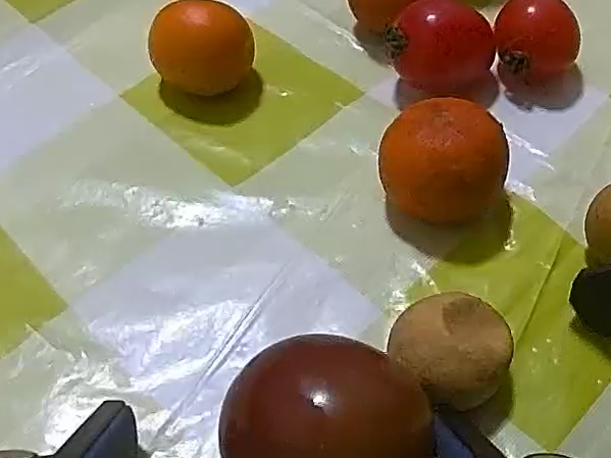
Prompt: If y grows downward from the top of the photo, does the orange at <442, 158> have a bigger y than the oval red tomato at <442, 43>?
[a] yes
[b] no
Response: [a] yes

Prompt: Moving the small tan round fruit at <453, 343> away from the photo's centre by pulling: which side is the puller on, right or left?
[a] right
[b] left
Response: [a] right

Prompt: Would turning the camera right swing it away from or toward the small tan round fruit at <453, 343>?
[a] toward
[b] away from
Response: [a] toward

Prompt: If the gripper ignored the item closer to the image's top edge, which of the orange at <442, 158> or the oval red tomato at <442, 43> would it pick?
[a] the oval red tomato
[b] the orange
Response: [b] the orange

